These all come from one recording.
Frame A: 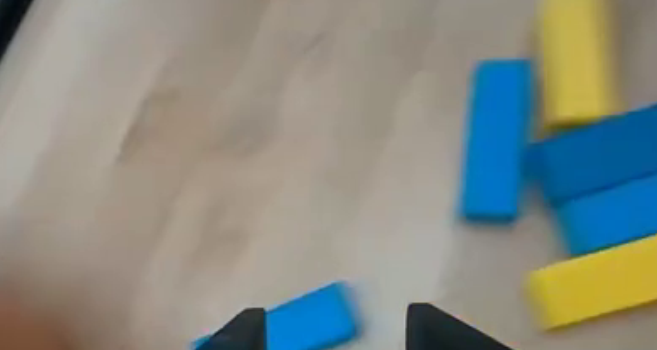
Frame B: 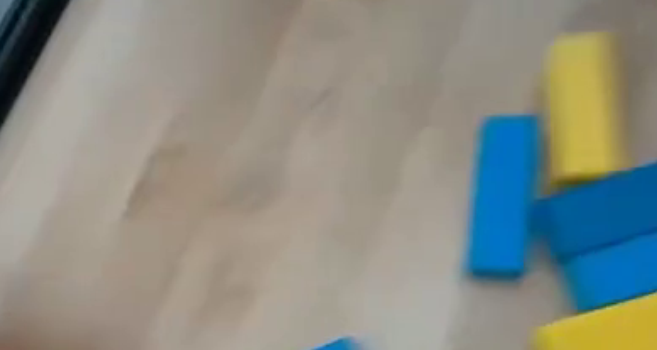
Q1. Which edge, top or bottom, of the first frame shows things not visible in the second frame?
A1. bottom

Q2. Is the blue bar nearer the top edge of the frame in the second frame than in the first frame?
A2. no

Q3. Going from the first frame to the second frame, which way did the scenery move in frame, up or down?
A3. down

